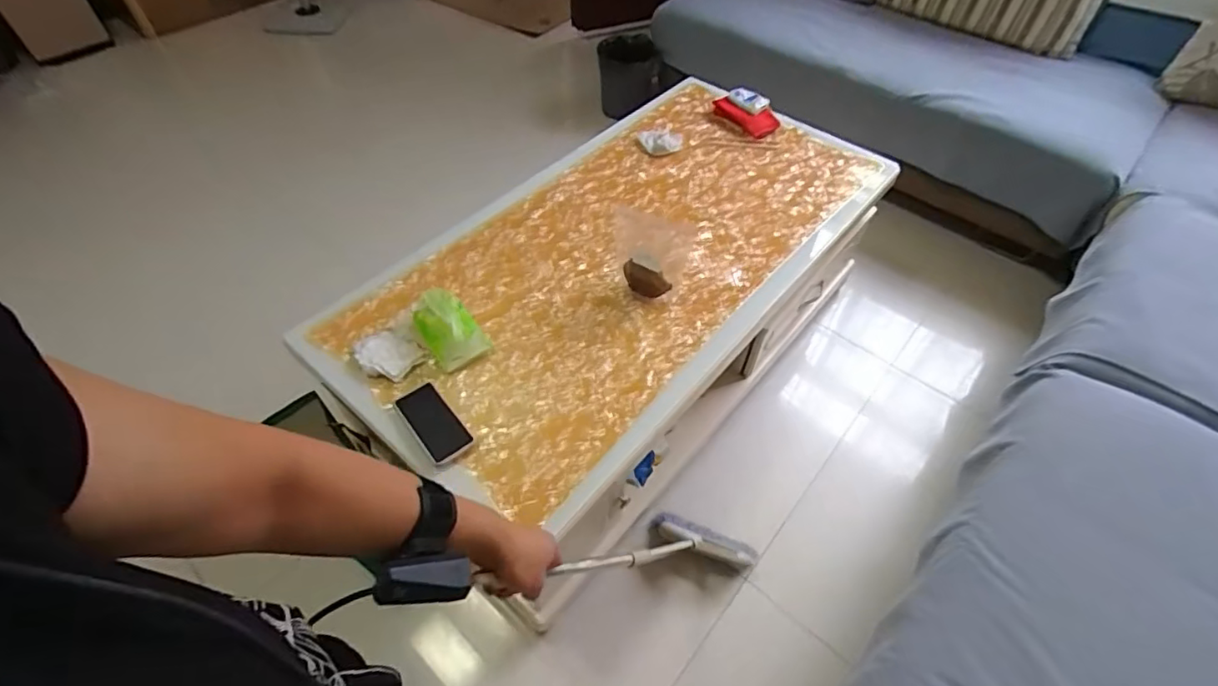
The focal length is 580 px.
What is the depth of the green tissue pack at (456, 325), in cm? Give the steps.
Edge pixels: (424, 292), (469, 363)
True size across the view ≈ 16.2 cm
Apparent size = √((469 - 424)² + (363 - 292)²) = 84 px
Distance = focal length × true size / apparent size = 580 × 16.2 / 84 = 111.9 cm
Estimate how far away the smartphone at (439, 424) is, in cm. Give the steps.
Edge pixels: (410, 391), (458, 456)
True size across the view ≈ 14.2 cm
Apparent size = √((458 - 410)² + (456 - 391)²) = 81 px
Distance = focal length × true size / apparent size = 580 × 14.2 / 81 = 101.7 cm
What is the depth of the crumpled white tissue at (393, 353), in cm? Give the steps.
Edge pixels: (352, 354), (424, 354)
True size across the view ≈ 13.7 cm
Apparent size = 424 - 352 = 72 px
Distance = focal length × true size / apparent size = 580 × 13.7 / 72 = 110.4 cm
